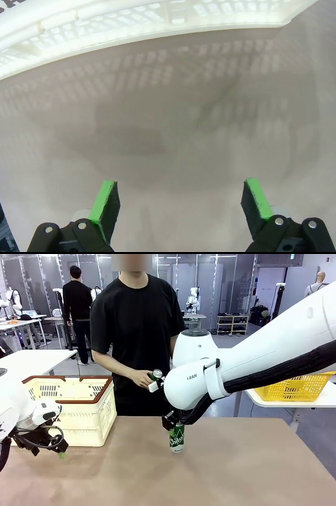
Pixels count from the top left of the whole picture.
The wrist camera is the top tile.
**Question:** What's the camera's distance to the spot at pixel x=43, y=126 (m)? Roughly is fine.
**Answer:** Estimated at 0.22 m.

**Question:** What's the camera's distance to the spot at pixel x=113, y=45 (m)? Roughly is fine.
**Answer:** Estimated at 0.20 m.

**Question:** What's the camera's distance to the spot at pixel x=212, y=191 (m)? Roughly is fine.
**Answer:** Estimated at 0.21 m.

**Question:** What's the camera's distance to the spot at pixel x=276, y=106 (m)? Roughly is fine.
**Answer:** Estimated at 0.20 m.

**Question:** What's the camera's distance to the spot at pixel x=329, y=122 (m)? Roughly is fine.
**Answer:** Estimated at 0.20 m.

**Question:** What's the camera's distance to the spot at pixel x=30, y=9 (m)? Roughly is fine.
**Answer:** Estimated at 0.10 m.

